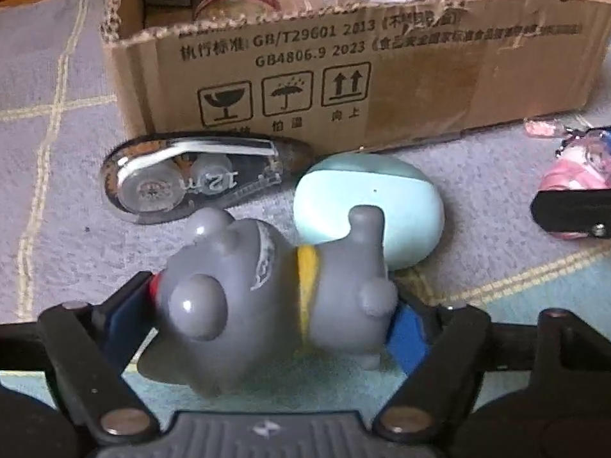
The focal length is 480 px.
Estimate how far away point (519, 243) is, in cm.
18.1
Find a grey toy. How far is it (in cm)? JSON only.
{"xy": [241, 297], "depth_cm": 11.4}
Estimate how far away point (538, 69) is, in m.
0.201
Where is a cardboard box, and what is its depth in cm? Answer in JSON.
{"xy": [512, 37], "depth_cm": 18.4}
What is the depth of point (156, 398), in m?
0.139
